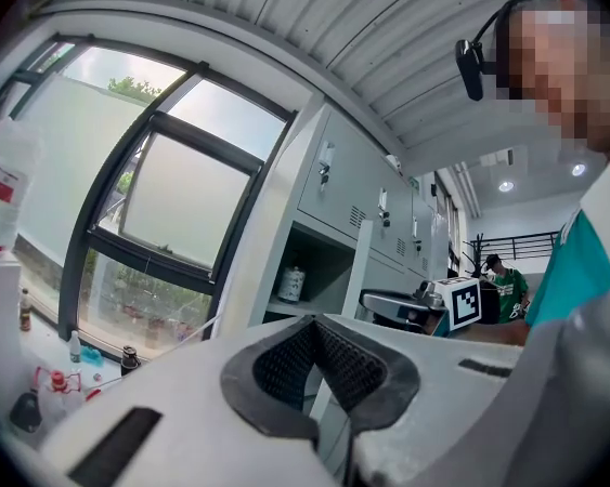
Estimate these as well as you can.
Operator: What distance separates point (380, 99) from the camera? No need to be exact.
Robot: 111 centimeters
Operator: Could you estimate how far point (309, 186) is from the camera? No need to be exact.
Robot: 42 centimeters
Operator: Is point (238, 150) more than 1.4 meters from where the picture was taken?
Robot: no
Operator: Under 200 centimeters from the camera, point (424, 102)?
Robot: yes
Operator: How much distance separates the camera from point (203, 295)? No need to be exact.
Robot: 89 centimeters
